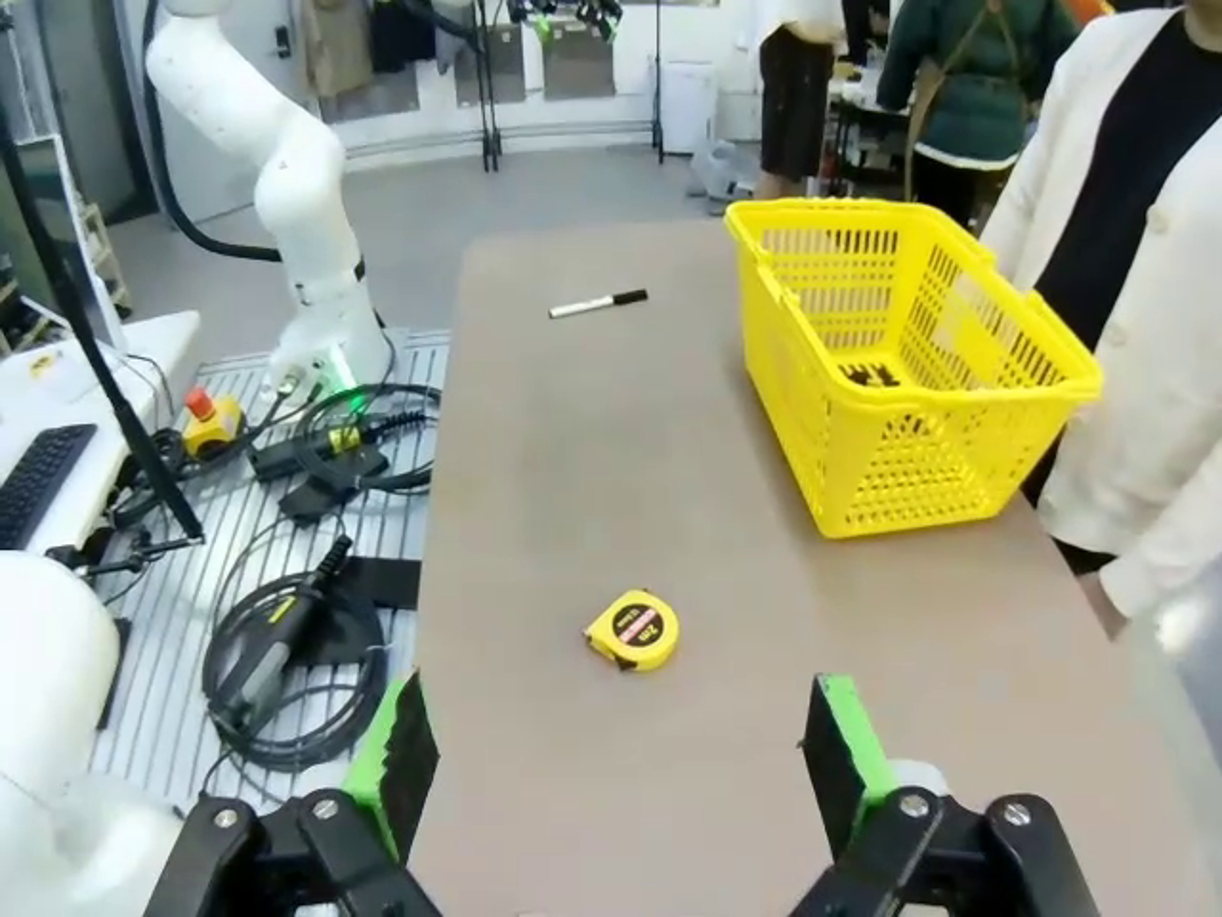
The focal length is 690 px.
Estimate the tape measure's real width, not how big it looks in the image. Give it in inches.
2.4 in
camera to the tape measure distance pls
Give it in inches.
20.2 in
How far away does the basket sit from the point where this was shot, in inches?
29.9 in
